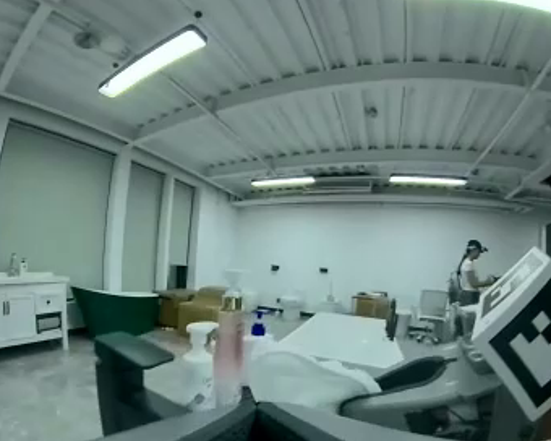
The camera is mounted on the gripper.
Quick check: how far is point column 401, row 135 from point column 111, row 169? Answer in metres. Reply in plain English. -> Straight line: 4.08 m.
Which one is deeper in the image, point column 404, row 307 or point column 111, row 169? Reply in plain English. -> Point column 404, row 307, by depth.
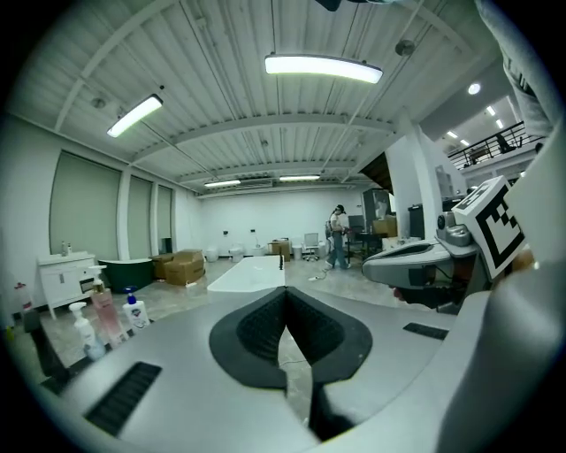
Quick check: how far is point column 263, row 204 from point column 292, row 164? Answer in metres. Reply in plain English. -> Straight line: 2.07 m.
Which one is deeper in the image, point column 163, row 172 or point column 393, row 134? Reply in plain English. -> Point column 163, row 172, by depth.
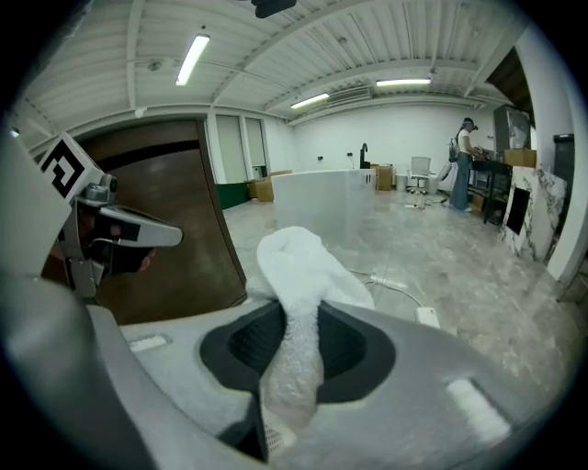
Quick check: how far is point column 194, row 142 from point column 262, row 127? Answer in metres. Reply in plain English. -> Straight line: 5.09 m.
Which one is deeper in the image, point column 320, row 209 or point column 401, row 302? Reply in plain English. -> Point column 320, row 209, by depth.
